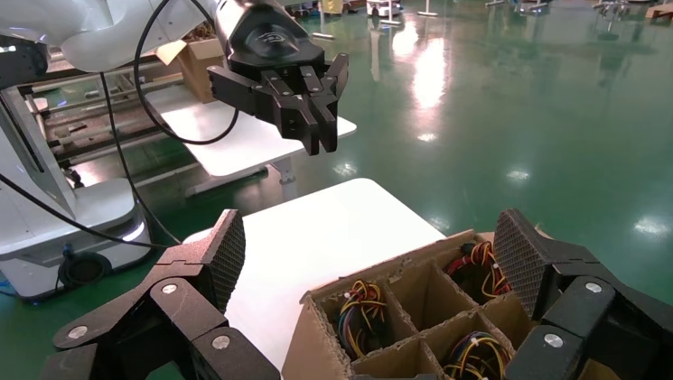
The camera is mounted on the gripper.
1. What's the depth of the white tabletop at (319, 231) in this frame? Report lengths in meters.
1.03 m
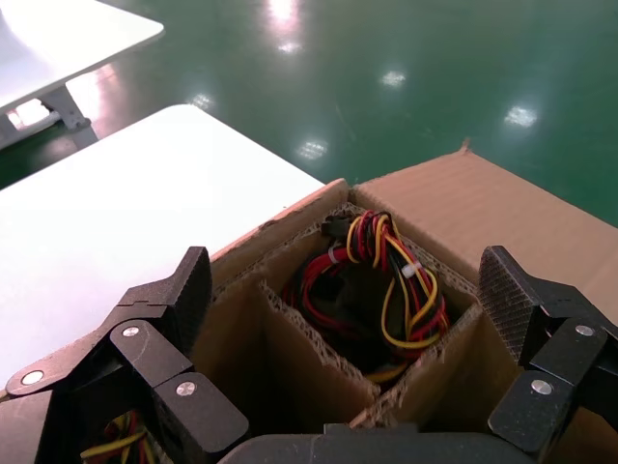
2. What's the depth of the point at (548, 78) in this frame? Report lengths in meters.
2.05 m
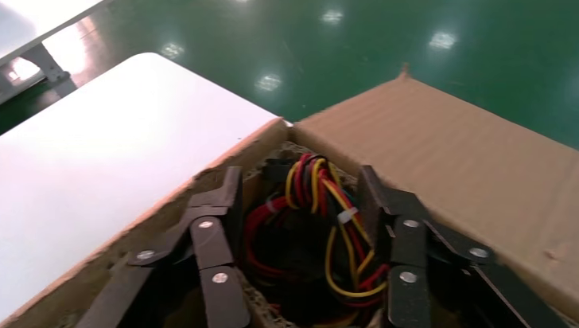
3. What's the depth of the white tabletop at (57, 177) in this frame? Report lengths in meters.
0.56 m
